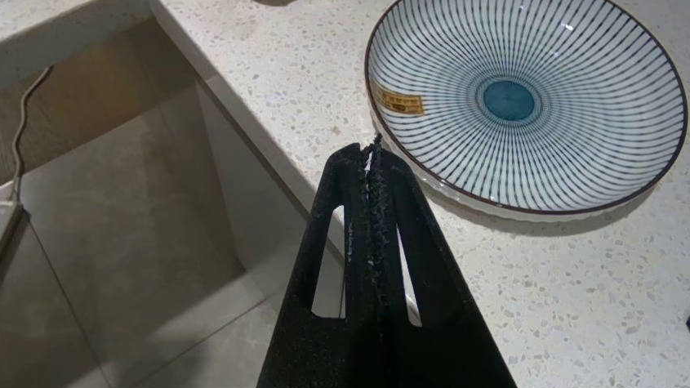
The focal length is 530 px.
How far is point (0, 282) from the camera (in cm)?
119.1
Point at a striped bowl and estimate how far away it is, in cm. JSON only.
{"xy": [524, 85], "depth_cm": 33.4}
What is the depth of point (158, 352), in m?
1.105
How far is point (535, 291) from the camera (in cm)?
27.9
